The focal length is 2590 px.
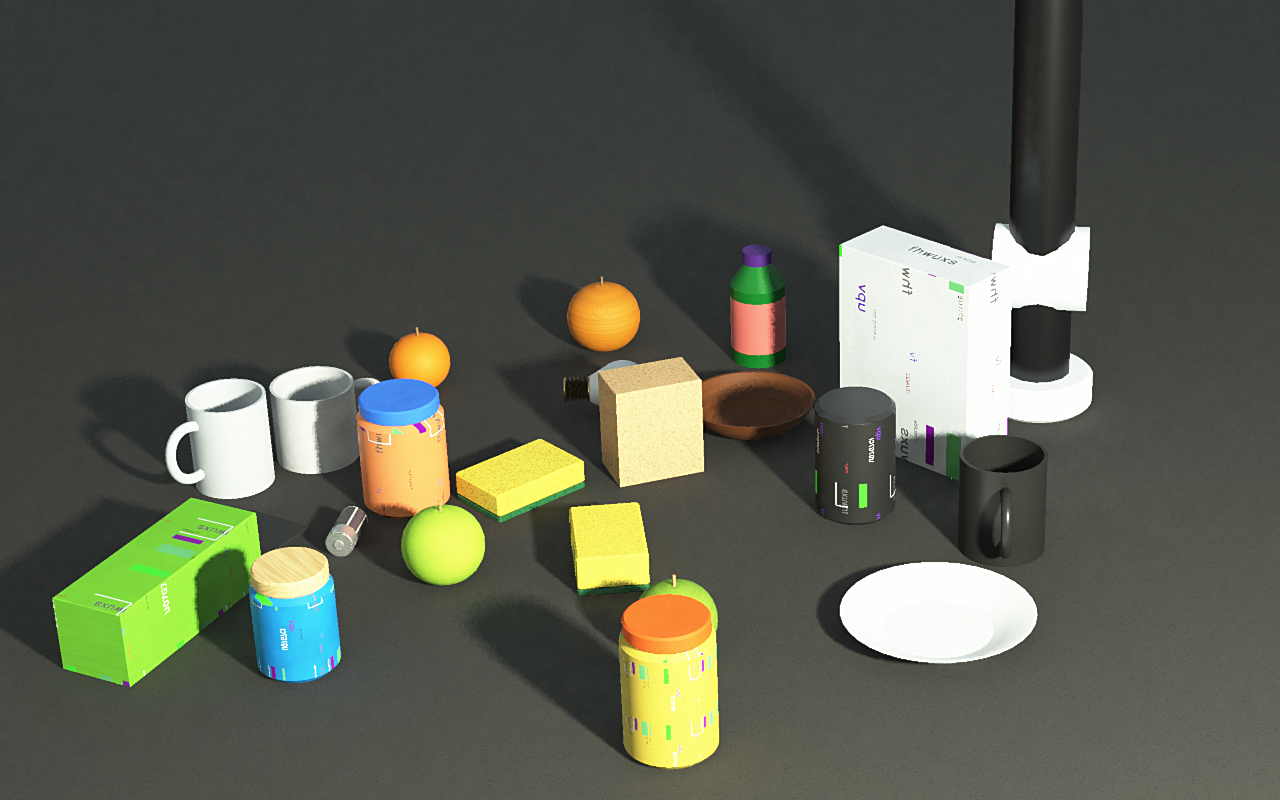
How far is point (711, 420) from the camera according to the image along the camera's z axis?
8.458 ft

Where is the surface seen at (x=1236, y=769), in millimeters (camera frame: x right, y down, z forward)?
(463, 287, 2013)

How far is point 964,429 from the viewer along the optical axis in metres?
2.427

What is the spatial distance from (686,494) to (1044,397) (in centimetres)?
37.5

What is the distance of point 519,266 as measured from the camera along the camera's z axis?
2.964 meters

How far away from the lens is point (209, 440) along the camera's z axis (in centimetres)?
245.6

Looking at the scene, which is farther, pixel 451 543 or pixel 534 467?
pixel 534 467

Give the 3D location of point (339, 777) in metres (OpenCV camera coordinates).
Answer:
(-0.238, 0.298, 2.050)

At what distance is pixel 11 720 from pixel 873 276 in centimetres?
88.5

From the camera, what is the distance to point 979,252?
116.13 inches

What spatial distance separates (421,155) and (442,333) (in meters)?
0.553

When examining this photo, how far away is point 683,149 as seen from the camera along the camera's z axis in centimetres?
328.4

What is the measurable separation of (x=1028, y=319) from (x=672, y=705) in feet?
2.322

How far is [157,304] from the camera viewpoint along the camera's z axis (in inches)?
114.40

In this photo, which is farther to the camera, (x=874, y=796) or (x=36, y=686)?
(x=36, y=686)

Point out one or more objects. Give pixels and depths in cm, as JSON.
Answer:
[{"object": "sponge", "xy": [609, 549], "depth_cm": 228.7}]

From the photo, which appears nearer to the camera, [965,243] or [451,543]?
[451,543]

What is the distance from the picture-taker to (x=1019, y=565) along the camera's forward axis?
230.9 centimetres
